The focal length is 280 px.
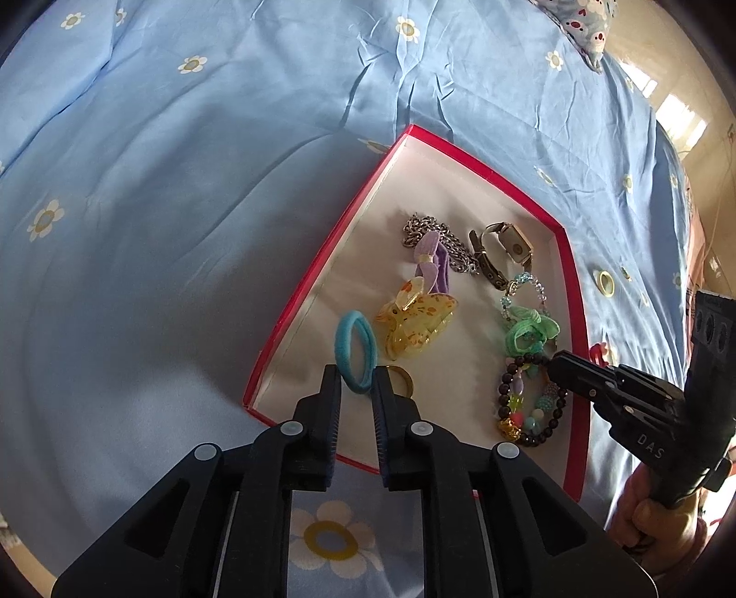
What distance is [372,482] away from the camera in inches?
4.58

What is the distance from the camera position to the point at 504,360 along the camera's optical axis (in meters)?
0.172

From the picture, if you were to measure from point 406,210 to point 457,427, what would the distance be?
0.159 meters

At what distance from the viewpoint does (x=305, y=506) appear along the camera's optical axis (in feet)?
0.333

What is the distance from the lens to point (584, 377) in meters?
0.135

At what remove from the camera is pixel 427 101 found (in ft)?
1.128

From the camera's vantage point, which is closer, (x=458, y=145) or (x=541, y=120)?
(x=458, y=145)

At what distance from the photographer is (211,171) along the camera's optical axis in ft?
0.592

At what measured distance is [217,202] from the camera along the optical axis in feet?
0.512

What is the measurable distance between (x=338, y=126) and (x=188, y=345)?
0.274 meters

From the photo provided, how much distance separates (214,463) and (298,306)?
7.7cm

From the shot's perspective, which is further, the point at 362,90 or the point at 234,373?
the point at 362,90

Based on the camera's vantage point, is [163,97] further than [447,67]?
No

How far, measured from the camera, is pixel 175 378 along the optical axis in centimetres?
10.4

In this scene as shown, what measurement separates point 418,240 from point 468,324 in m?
0.067

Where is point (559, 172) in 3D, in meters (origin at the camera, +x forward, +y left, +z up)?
(0.374, -0.370, 0.236)

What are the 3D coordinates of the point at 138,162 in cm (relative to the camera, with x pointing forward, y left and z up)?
(17.2, 19.1, 12.4)

